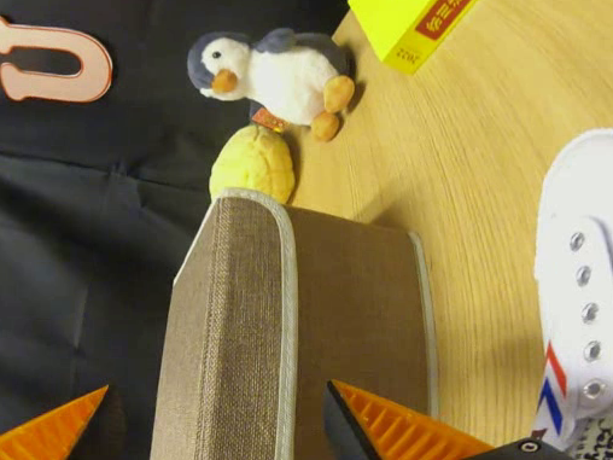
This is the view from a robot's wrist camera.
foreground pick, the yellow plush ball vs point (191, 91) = The yellow plush ball
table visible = Yes
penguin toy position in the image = (278, 74)
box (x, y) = (266, 359)
